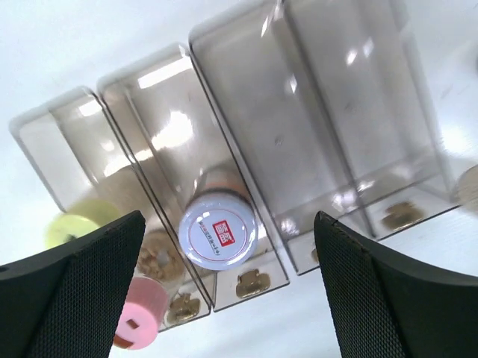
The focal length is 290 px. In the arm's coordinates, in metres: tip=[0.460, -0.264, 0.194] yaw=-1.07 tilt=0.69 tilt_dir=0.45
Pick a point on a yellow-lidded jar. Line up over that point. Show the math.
Yellow-lidded jar: pixel (73, 227)
Where the gripper would land: (227, 167)
Error right in the picture ≈ -0.111 m
Error up in the picture ≈ -0.028 m
Picture right, in the arm's axes = (cos(yaw), sin(yaw)) = (cos(-1.07), sin(-1.07)) = (0.480, -0.877)
Picture up, in the arm's axes = (-sin(yaw), cos(yaw)) = (0.877, 0.480)
Move = error right × picture right + error up × picture up = -0.111 × (0.480, -0.877) + (-0.028) × (0.877, 0.480) = (-0.078, 0.084) m
Target = tip + move = (0.460, -0.264) + (-0.078, 0.084) = (0.382, -0.180) m
Distance to move = √((-0.078)² + 0.084²) = 0.115 m
Lined up already (within 0.02 m)? 0.115 ≥ 0.02, so no
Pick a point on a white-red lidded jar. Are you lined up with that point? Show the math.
White-red lidded jar: pixel (221, 236)
Where the gripper would land: (227, 167)
Error right in the picture ≈ -0.005 m
Error up in the picture ≈ -0.040 m
Picture right, in the arm's axes = (cos(yaw), sin(yaw)) = (cos(-1.07), sin(-1.07)) = (0.480, -0.877)
Picture up, in the arm's axes = (-sin(yaw), cos(yaw)) = (0.877, 0.480)
Move = error right × picture right + error up × picture up = -0.005 × (0.480, -0.877) + (-0.040) × (0.877, 0.480) = (-0.037, -0.015) m
Target = tip + move = (0.460, -0.264) + (-0.037, -0.015) = (0.423, -0.279) m
Distance to move = √((-0.037)² + (-0.015)²) = 0.040 m
Lined up (within 0.02 m)? 0.040 ≥ 0.02, so no
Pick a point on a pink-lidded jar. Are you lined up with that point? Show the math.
Pink-lidded jar: pixel (139, 321)
Where the gripper would land: (227, 167)
Error right in the picture ≈ -0.069 m
Error up in the picture ≈ -0.108 m
Picture right, in the arm's axes = (cos(yaw), sin(yaw)) = (cos(-1.07), sin(-1.07)) = (0.480, -0.877)
Picture up, in the arm's axes = (-sin(yaw), cos(yaw)) = (0.877, 0.480)
Move = error right × picture right + error up × picture up = -0.069 × (0.480, -0.877) + (-0.108) × (0.877, 0.480) = (-0.128, 0.009) m
Target = tip + move = (0.460, -0.264) + (-0.128, 0.009) = (0.332, -0.255) m
Distance to move = √((-0.128)² + 0.009²) = 0.128 m
Lined up (within 0.02 m)? 0.128 ≥ 0.02, so no
